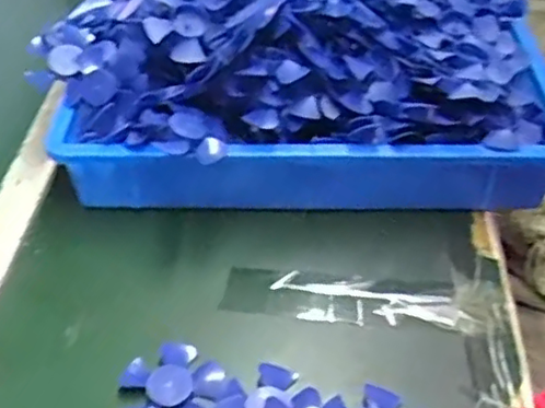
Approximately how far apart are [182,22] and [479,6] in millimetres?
274

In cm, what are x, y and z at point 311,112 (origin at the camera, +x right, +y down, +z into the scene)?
(3.1, -7.3, 56.2)

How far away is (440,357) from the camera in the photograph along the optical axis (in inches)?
20.45

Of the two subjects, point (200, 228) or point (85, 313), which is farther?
point (200, 228)

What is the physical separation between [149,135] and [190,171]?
44 mm

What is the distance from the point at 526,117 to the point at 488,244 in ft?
0.357

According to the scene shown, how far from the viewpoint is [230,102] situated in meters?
0.573

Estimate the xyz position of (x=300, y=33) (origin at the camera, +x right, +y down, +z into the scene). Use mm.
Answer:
(23, -138, 566)

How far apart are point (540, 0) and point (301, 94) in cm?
89.2

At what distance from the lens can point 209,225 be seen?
60.5 centimetres

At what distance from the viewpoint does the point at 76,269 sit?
22.51 inches

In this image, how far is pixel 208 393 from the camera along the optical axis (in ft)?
1.602

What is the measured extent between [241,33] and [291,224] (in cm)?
16.8

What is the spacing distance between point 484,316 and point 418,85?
183mm

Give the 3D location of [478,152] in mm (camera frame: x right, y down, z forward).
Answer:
(161, -40, 556)

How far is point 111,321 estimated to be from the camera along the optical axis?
53.8cm

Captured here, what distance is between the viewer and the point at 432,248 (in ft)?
1.929

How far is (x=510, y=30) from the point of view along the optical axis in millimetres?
644

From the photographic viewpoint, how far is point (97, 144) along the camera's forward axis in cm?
57.2
